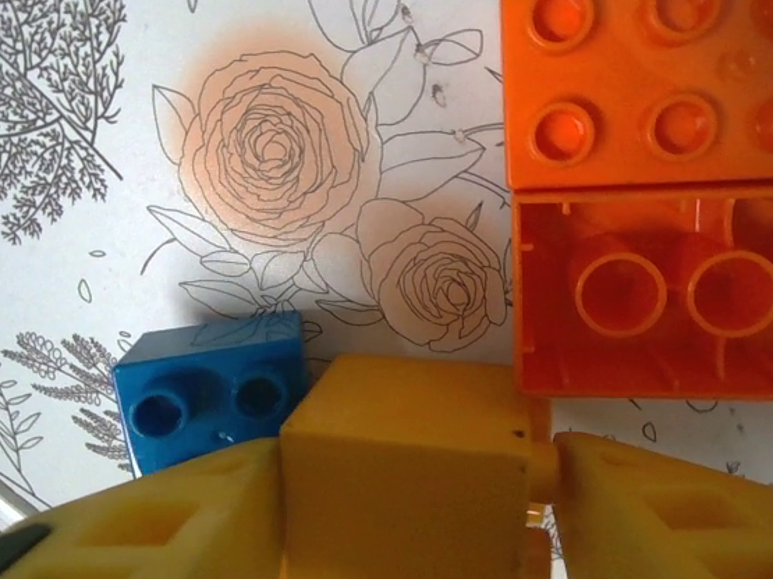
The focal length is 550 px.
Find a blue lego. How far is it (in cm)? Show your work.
Position in the image: (202, 389)
Endpoints: (121, 409), (306, 367)
Apparent size = √((306 - 121)² + (409 - 367)²) = 190 px
Actual size ≈ 3.5 cm
Depth = focal length · actual size / apparent size = 550 · 3.5 / 190 = 10.1 cm
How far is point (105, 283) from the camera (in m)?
0.12
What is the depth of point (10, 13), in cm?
11.1
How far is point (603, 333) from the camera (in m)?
0.08
